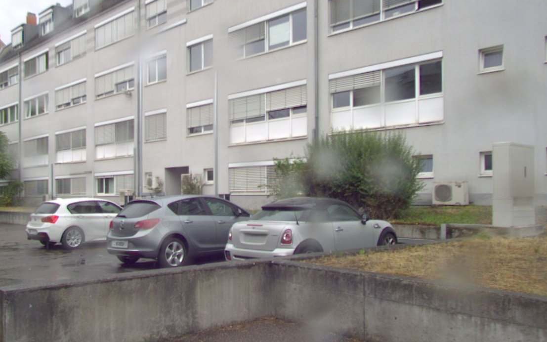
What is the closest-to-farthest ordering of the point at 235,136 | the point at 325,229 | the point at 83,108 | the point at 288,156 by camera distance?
the point at 325,229 → the point at 288,156 → the point at 235,136 → the point at 83,108

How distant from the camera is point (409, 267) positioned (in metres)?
5.69

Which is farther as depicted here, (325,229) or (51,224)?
(51,224)

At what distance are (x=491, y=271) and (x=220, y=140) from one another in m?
18.3

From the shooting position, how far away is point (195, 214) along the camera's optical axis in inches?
401

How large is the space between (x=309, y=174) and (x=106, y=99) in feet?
61.1

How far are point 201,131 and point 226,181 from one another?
4254 millimetres

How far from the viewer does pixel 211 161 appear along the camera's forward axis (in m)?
23.3

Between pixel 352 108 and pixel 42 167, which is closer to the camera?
pixel 352 108

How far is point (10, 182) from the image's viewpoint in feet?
123

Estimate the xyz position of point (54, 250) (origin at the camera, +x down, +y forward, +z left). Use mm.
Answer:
(2162, 12923, 6074)

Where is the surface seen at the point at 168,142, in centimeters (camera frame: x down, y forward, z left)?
(-147, 2535, 551)

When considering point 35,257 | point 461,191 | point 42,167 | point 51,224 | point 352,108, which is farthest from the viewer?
point 42,167

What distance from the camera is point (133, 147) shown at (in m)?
27.5

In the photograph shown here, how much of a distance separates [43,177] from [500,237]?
106 ft

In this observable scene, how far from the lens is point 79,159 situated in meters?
31.1

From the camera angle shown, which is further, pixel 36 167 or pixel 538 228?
pixel 36 167

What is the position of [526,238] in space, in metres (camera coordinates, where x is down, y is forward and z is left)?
(1.11, 9.03, -4.14)

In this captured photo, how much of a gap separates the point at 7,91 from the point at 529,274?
137 ft

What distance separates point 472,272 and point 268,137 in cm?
1646

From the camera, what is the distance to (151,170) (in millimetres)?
26145

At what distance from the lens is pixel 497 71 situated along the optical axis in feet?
52.9

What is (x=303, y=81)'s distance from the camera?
20327 millimetres
